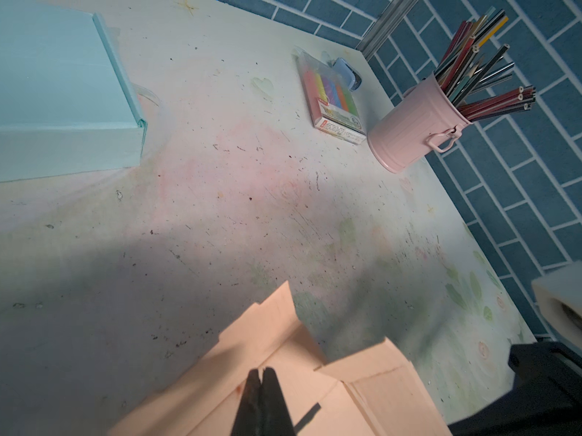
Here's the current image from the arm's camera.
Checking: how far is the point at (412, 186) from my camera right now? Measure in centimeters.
I'd say 50.0 centimeters.

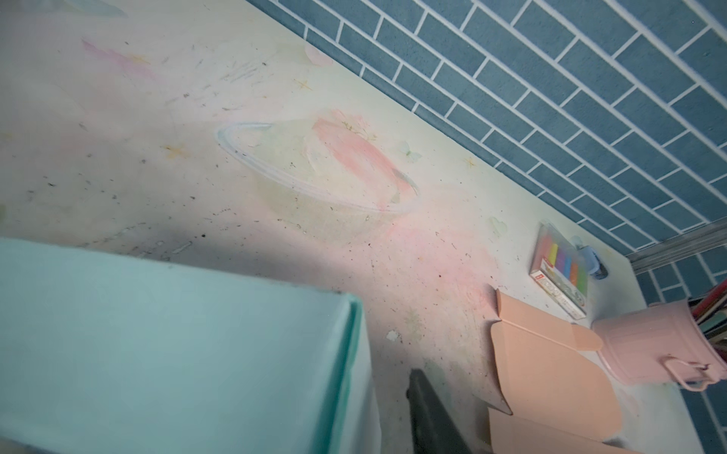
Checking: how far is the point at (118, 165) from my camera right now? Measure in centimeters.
I'd say 23.8 centimeters.

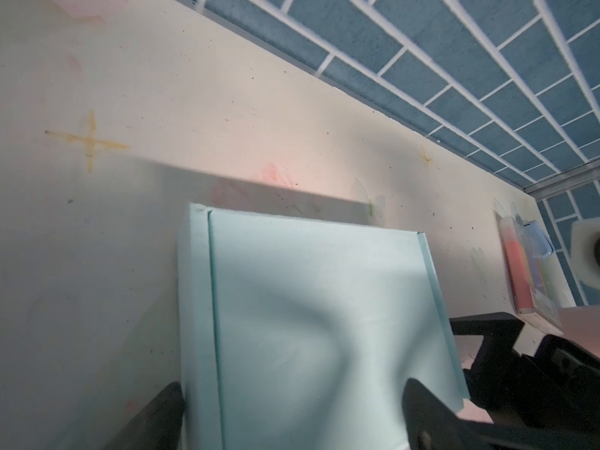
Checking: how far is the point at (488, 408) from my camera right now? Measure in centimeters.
I'd say 17.5 centimeters.

